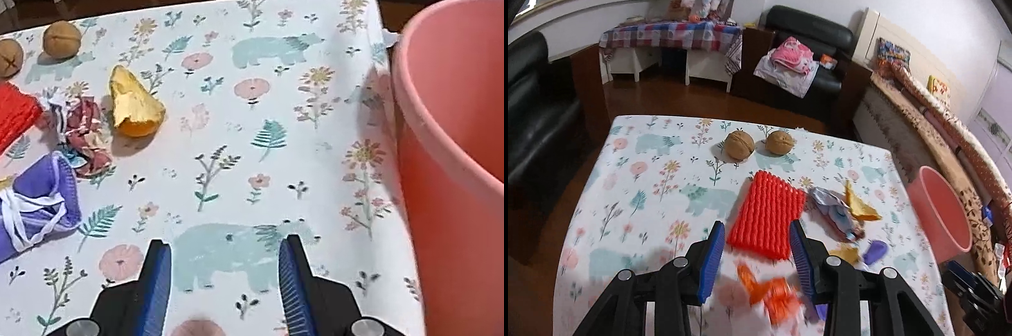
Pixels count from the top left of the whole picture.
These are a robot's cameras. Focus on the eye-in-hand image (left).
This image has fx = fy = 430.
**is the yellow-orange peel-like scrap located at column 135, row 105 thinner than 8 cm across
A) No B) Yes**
B) Yes

